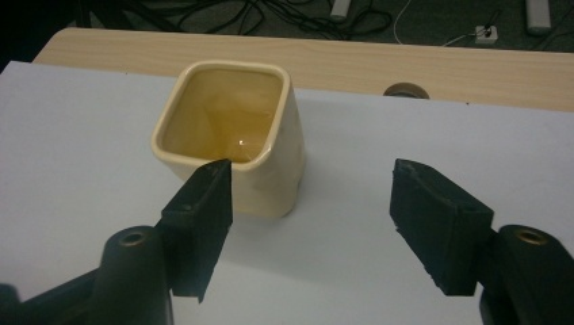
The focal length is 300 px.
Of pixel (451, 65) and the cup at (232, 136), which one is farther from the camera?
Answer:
pixel (451, 65)
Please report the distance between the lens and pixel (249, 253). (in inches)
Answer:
10.0
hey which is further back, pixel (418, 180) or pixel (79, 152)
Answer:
pixel (79, 152)
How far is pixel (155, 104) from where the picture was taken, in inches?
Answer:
13.9
